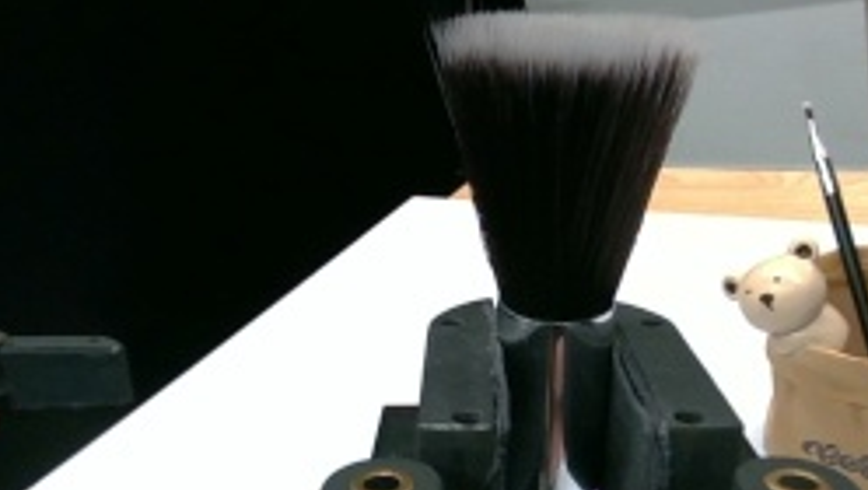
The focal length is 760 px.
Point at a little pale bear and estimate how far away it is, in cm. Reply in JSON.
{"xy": [778, 292], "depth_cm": 24.0}
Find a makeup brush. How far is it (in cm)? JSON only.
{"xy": [561, 82], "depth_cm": 7.3}
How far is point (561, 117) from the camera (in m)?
0.07
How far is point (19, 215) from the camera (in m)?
1.11
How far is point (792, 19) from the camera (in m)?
1.40
